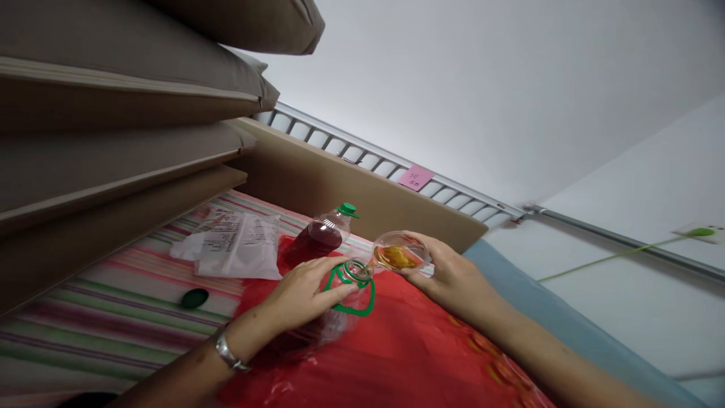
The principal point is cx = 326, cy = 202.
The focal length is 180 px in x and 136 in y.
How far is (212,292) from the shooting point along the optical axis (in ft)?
1.183

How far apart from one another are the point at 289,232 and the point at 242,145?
418mm

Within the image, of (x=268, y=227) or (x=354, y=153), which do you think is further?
(x=354, y=153)

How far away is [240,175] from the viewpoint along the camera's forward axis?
65.5 centimetres

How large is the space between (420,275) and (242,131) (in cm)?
63.2

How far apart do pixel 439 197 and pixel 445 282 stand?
3.242 feet

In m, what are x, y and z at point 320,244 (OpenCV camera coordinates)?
(-0.015, 0.153, 0.483)

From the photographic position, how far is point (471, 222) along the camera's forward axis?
93.2 centimetres

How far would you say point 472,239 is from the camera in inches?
39.04

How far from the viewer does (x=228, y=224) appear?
0.513 m

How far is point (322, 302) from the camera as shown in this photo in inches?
7.89

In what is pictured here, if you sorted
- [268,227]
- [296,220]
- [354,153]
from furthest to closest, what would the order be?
[354,153], [296,220], [268,227]

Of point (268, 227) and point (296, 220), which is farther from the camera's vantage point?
point (296, 220)

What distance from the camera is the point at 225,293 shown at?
14.48 inches

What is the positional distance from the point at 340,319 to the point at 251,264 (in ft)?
0.911

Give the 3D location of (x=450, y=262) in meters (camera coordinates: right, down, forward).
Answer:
(0.135, 0.086, 0.192)

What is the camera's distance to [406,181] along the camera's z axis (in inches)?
37.56

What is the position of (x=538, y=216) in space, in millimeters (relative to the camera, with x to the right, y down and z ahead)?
(1281, 113, 1071)

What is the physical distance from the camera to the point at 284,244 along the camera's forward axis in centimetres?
59.2

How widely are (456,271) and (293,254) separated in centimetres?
42.0

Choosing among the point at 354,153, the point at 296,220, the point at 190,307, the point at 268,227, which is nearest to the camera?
the point at 190,307

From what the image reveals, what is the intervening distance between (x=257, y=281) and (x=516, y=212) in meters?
1.504
